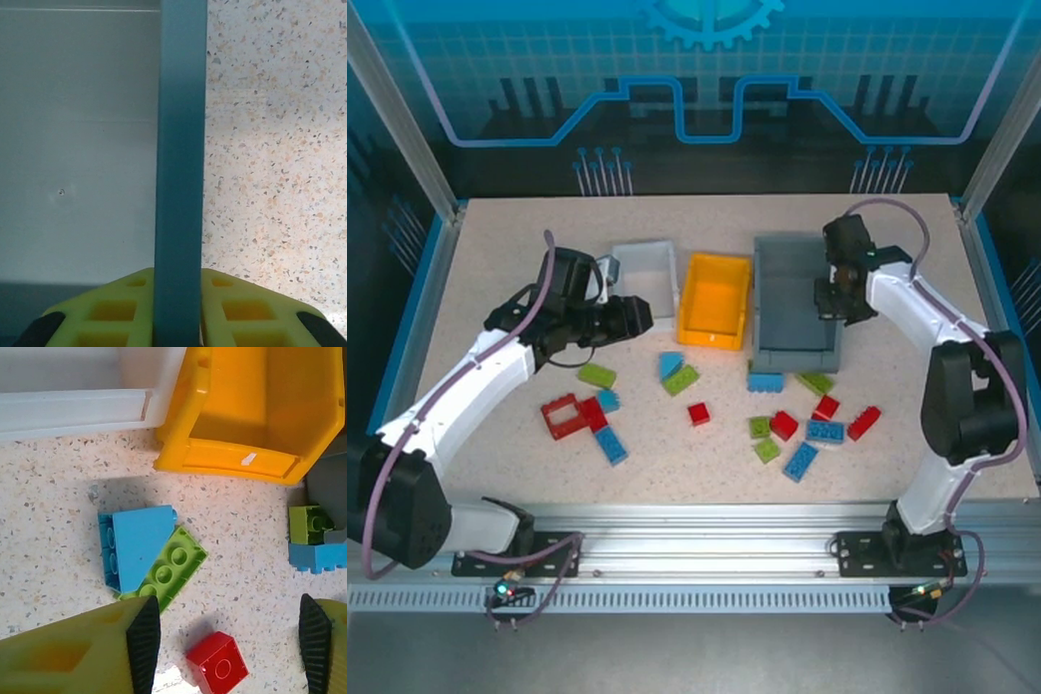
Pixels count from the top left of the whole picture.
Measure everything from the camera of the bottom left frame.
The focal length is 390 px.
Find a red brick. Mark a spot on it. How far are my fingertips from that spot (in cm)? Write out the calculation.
Where the fingertips would meet: pixel (230, 617), depth ≈ 9.3 cm
Red brick: pixel (217, 666), depth ≈ 26.4 cm
Forward = object depth − fingertip depth = 26.4 − 9.3 = 17.1 cm
Right of the fingertips ≈ -0.6 cm
Down from the fingertips ≈ 9.7 cm
Total distance = √(forward² + right² + down²) = √(17.1² + (-0.6)² + 9.7²) = 19.7 cm
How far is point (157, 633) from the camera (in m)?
0.090
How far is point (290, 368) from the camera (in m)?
0.303
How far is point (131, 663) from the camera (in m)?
0.069
